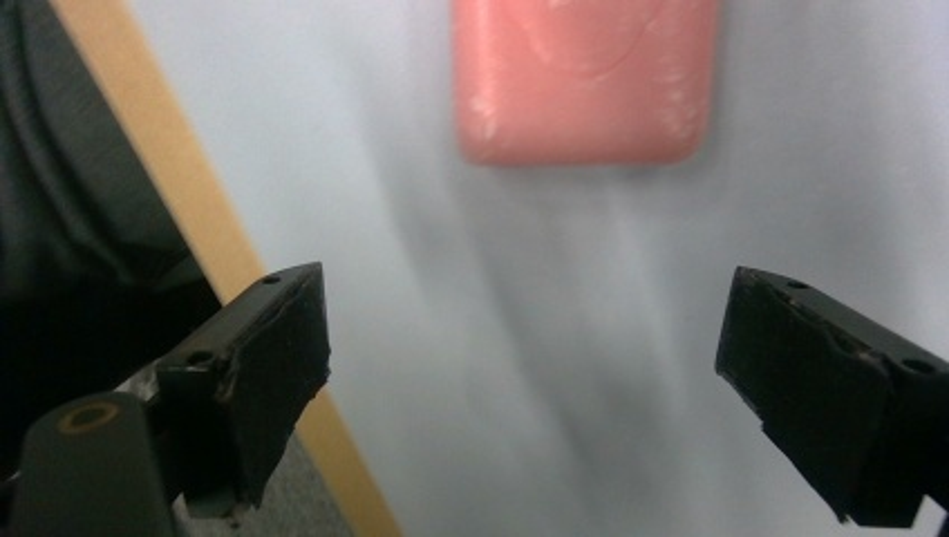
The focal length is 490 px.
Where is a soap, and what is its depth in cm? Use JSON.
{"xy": [585, 74], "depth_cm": 9.6}
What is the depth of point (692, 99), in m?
0.097
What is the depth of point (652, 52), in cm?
9.4
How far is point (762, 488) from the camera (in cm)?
15.6
